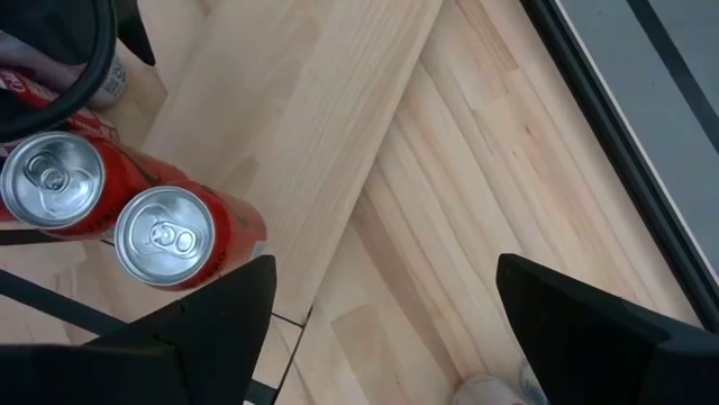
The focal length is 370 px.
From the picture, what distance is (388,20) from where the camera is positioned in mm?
346

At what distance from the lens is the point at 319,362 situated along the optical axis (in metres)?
0.357

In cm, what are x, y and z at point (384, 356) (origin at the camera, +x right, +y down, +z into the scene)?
(2.7, 14.9, 35.9)

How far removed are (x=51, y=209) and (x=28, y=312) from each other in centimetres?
23.6

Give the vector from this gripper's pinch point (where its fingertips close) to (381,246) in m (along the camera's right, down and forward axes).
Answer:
(0.014, 0.024, 0.260)

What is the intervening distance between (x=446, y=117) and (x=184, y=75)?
25.8 centimetres

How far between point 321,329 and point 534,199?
0.254 metres

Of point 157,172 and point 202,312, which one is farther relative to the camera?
point 157,172

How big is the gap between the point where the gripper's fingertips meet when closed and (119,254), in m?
0.164

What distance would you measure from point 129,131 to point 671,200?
555mm

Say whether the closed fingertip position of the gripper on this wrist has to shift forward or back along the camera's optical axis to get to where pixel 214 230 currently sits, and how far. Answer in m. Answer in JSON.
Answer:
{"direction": "forward", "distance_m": 0.092}

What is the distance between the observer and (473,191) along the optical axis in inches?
14.90

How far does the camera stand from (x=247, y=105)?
0.334 metres

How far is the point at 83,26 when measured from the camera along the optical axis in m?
0.175

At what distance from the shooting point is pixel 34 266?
1.162 ft

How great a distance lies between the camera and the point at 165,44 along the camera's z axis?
1.244ft

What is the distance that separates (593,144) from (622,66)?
3.996 feet

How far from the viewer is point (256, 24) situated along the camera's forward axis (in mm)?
341

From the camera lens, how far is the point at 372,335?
36.1cm

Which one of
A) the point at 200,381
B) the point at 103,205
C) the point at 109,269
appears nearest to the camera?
the point at 200,381

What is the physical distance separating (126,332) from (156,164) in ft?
0.774

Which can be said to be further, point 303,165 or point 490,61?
point 490,61

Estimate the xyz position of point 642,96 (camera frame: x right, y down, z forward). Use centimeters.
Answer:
(101.1, -38.5, 128.6)

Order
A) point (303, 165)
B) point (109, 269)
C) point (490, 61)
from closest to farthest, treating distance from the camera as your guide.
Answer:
point (303, 165)
point (109, 269)
point (490, 61)

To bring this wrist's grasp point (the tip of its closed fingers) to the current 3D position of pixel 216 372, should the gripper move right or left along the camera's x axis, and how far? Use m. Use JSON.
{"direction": "left", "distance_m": 0.038}

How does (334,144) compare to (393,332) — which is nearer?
(334,144)

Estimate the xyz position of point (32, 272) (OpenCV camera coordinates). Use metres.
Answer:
(-0.317, 0.066, 0.354)
